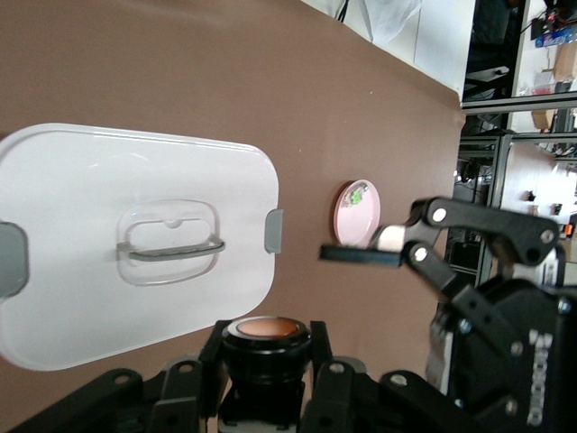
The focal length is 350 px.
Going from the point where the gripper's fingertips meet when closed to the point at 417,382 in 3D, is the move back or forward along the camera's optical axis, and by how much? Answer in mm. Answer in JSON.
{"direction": "back", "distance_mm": 56}

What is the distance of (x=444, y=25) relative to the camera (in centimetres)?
110.3

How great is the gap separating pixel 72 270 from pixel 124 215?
7.1 cm

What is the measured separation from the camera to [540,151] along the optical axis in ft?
7.206

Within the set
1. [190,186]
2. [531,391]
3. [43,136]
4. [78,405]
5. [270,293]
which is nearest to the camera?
[78,405]

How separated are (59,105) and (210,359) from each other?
0.445 m

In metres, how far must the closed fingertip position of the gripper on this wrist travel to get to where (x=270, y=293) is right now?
0.578

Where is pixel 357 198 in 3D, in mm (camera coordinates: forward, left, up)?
(878, -166, 54)

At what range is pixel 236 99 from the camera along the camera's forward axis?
0.608 metres

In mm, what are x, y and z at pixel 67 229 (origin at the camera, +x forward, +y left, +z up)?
(324, 209, -9)

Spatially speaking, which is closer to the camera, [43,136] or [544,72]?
[43,136]

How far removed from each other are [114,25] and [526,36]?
2.062 meters

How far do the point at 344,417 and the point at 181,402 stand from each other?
1.70 inches

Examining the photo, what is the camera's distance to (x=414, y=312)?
124.9cm

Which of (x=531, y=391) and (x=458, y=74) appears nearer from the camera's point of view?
(x=531, y=391)

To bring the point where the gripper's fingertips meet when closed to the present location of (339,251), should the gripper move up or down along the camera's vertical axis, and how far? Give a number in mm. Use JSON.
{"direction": "up", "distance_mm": 45}

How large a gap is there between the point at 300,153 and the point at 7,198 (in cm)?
53.0

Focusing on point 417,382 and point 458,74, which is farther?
point 458,74

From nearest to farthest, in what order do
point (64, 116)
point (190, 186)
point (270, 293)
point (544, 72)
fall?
1. point (190, 186)
2. point (64, 116)
3. point (270, 293)
4. point (544, 72)

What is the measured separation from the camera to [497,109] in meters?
1.237

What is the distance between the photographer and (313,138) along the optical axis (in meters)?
0.757

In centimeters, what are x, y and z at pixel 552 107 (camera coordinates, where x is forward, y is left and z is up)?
(111.3, -83.8, 36.1)

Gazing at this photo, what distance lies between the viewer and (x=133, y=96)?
0.489m

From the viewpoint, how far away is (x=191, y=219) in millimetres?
414

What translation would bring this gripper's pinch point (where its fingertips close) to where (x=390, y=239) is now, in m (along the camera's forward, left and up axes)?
(0.025, -0.064, 0.052)

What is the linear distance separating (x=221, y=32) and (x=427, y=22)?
754mm

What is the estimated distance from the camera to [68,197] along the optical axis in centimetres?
32.0
